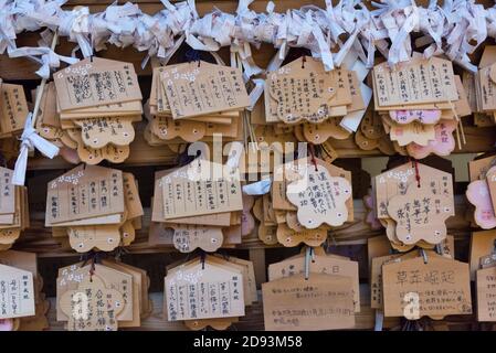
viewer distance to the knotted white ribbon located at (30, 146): 156.8 centimetres
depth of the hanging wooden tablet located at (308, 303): 160.0 centimetres
